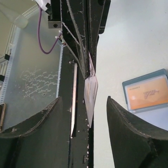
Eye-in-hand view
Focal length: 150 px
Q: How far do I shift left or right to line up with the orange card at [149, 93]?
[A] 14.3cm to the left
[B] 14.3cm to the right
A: [B]
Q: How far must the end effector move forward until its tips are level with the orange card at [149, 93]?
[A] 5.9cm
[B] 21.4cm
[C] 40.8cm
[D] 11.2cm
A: [D]
